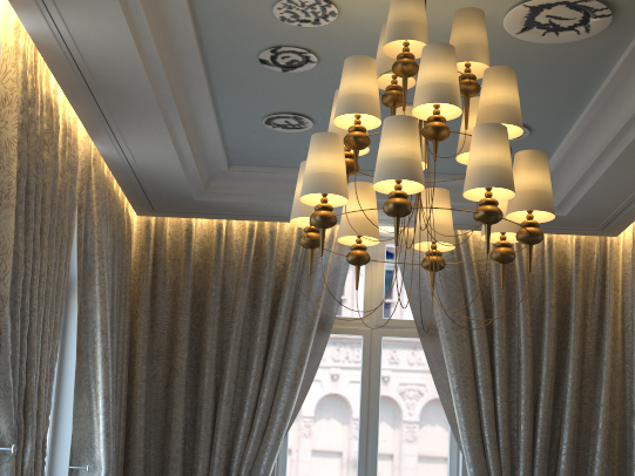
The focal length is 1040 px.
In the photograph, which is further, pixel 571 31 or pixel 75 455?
pixel 75 455

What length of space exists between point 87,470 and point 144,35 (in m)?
4.20

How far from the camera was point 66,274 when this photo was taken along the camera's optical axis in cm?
798

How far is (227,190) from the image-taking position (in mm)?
10123

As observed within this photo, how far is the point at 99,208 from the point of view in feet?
29.7

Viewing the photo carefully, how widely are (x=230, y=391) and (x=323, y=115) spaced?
3203 mm

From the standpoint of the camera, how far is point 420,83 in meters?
5.47

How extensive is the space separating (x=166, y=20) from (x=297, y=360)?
4458mm

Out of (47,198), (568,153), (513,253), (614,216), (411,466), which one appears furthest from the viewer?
(411,466)

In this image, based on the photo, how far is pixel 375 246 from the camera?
11256 mm

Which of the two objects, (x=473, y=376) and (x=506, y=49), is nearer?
(x=506, y=49)

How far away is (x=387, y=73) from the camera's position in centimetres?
614

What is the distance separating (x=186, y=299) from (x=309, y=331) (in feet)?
4.30

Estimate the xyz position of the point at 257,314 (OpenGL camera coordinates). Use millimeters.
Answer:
(-614, -788, -10617)

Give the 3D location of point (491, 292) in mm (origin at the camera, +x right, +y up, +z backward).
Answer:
(1796, -571, -10893)

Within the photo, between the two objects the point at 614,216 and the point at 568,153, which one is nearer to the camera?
the point at 568,153

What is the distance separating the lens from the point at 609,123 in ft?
27.2

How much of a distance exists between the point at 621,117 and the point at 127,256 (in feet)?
16.3

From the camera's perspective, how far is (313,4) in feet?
22.0

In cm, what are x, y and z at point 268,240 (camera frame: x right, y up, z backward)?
(-52, -3, -1085)

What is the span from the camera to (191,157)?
9134 millimetres

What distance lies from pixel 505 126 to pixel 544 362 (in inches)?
220

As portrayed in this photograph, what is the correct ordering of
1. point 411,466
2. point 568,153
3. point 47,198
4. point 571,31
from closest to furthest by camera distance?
point 571,31 < point 47,198 < point 568,153 < point 411,466
